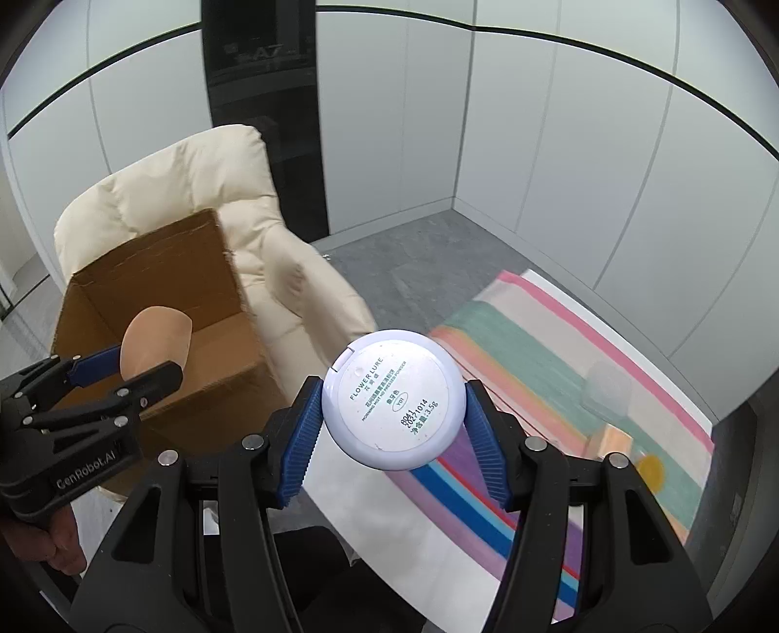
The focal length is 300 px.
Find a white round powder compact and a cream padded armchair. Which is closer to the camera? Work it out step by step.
White round powder compact: at (393, 394), depth: about 10.7 cm
Cream padded armchair: at (306, 308), depth: about 44.9 cm
Comparison: 10.7 < 44.9
Answer: white round powder compact
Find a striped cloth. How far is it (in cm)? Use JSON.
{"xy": [523, 337], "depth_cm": 44.0}
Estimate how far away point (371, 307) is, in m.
1.103
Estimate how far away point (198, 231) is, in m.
0.367
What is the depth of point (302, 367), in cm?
44.8
